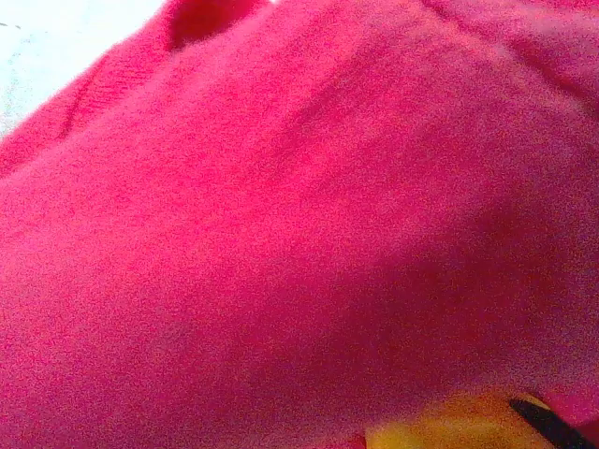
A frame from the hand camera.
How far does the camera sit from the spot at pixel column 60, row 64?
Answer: 15.0 centimeters
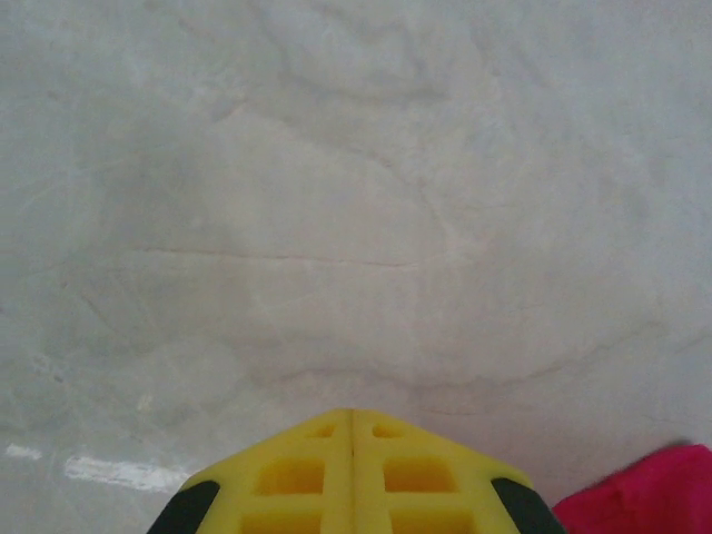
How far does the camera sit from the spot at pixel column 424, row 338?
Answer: 19.0 centimeters
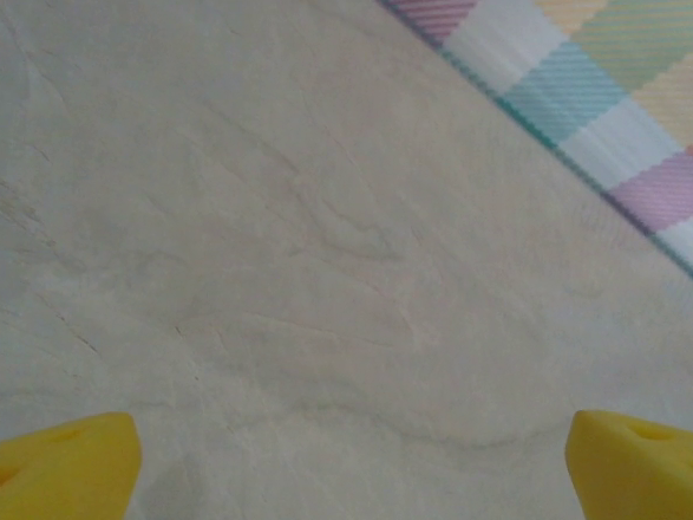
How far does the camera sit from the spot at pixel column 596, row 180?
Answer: 54.1 centimeters
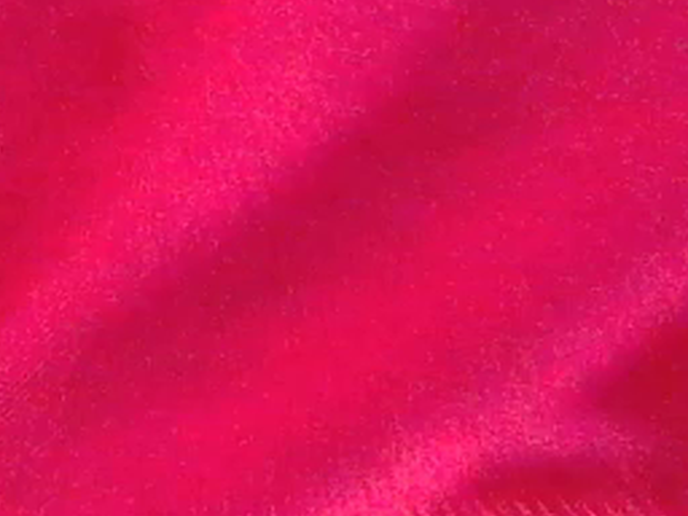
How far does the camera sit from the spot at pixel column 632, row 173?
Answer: 10.1 centimeters
